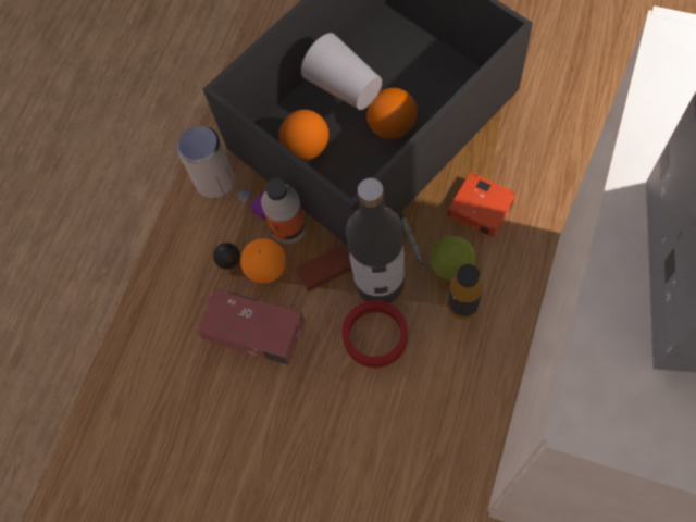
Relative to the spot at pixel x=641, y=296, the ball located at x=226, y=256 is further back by 2 ft.
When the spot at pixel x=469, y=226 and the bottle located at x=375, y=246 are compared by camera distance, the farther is the spot at pixel x=469, y=226.
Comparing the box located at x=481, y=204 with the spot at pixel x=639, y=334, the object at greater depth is the box located at x=481, y=204.
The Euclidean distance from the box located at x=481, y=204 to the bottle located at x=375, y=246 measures 1 ft.
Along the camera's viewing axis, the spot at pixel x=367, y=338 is 4 ft out.
